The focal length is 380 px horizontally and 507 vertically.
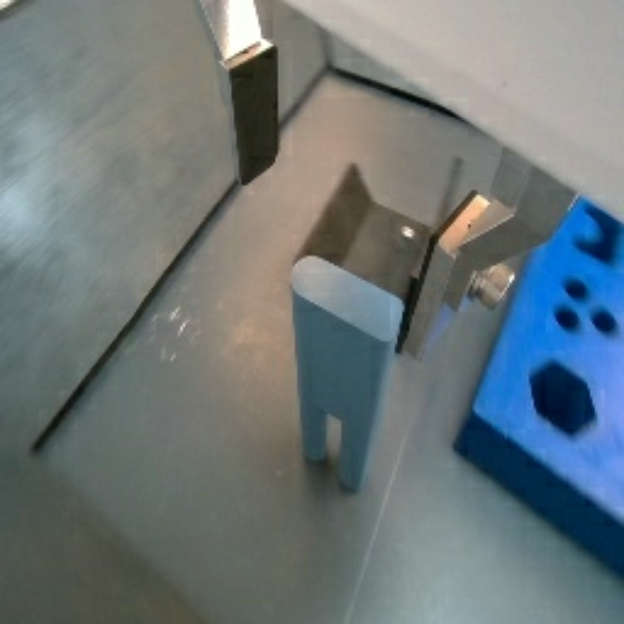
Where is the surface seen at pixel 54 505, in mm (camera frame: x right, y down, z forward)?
(-173, 99, 262)

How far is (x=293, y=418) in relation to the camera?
309 mm

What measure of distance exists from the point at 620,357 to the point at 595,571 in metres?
0.111

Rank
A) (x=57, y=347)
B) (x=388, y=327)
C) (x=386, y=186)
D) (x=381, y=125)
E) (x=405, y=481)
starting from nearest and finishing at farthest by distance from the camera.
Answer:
(x=388, y=327)
(x=405, y=481)
(x=57, y=347)
(x=386, y=186)
(x=381, y=125)

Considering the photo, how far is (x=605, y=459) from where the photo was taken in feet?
0.776

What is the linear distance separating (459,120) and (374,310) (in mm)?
405

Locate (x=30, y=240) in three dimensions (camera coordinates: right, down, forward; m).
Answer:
(-0.223, -0.046, 0.308)

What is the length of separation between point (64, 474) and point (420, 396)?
0.285 metres

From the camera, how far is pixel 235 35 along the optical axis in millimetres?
110

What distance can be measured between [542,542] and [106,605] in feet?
0.932

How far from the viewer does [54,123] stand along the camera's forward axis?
32.8 centimetres

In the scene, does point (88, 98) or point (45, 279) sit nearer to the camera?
point (45, 279)

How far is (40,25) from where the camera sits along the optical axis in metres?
0.332

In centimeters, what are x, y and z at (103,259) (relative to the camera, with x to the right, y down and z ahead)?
(-17.9, -3.7, 33.8)

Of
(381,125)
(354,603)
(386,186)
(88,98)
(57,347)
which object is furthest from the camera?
(381,125)

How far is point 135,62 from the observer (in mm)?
377

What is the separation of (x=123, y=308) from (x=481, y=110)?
13.33 inches

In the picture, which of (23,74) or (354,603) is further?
(23,74)

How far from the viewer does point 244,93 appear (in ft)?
0.368

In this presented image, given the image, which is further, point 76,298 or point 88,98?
point 88,98

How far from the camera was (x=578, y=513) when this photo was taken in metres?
0.241

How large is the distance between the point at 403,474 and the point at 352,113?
1.180 ft

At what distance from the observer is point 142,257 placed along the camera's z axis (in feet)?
1.177
